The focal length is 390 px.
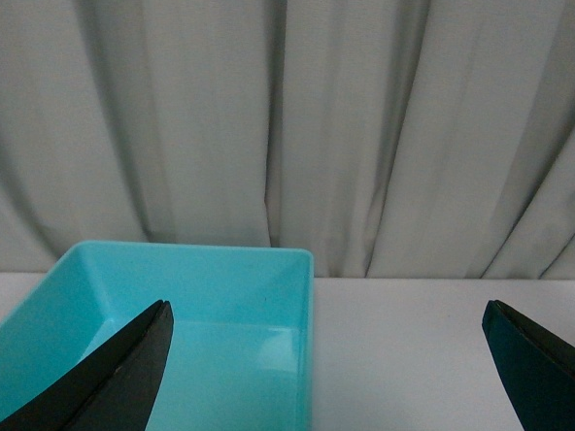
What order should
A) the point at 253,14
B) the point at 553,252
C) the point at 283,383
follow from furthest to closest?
the point at 553,252 > the point at 283,383 > the point at 253,14

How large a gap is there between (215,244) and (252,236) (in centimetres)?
4.8

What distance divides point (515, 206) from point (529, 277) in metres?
0.127

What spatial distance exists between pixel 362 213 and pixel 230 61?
0.214 m

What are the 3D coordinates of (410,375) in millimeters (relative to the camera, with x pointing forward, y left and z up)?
(386, -124, -161)

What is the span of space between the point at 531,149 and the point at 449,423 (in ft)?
0.945

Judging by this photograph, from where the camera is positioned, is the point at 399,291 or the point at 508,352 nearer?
the point at 508,352

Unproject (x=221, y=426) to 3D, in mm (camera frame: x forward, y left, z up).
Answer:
(334, 57, -185)

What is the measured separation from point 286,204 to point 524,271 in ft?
1.088

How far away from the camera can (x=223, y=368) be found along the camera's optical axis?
386 millimetres

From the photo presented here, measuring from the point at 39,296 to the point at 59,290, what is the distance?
0.083 feet

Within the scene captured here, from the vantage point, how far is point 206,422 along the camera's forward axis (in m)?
0.337

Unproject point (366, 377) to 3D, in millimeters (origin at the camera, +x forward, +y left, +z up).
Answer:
(385, -79, -162)

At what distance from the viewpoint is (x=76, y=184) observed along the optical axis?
1.368 feet

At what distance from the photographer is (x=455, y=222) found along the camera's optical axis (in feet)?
1.459

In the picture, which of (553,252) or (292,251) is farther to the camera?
(553,252)

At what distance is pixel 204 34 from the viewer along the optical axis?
324 millimetres

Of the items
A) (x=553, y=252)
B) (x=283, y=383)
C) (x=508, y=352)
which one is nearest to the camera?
(x=508, y=352)

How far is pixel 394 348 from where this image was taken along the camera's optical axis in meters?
0.414

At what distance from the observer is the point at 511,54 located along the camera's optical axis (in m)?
0.332

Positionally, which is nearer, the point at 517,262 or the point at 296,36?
the point at 296,36

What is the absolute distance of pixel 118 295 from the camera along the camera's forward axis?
0.420m

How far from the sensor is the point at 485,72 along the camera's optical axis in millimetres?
340
